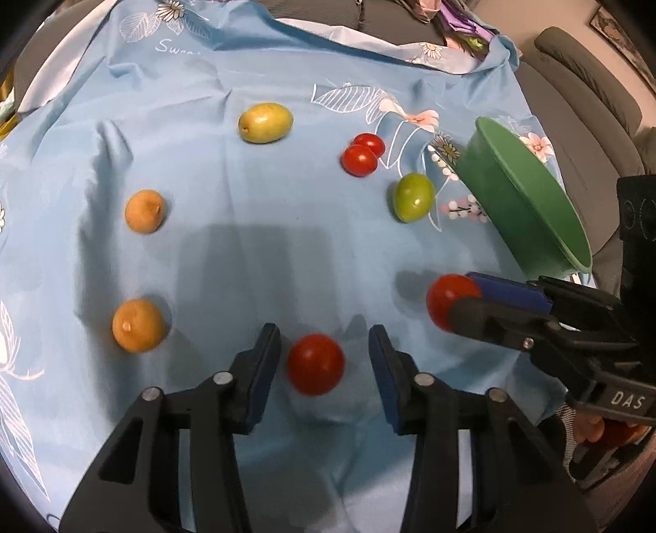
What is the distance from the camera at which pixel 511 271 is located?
0.166 meters

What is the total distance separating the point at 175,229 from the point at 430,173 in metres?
0.212

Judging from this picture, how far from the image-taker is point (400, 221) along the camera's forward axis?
191 millimetres

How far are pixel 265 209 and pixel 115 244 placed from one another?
0.103 m

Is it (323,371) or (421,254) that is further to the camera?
(421,254)

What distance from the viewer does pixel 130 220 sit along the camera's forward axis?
10.9cm

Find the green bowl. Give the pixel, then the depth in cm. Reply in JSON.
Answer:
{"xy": [529, 213], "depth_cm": 14.7}

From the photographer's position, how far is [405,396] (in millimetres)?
69

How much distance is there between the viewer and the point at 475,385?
0.112 m

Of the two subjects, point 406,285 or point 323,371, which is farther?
point 406,285

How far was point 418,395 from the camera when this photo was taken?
70 millimetres

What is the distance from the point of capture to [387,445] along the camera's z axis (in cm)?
9.8

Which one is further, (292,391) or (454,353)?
(454,353)

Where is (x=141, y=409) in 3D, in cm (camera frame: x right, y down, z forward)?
(-6.1, 4.6, 5.4)

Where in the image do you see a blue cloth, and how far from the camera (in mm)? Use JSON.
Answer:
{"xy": [287, 229], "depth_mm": 157}

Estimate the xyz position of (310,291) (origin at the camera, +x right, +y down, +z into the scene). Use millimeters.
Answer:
(-10, 13, 144)

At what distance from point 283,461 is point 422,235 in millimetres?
181

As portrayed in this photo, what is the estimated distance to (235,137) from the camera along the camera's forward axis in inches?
7.11

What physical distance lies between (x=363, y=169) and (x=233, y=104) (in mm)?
128
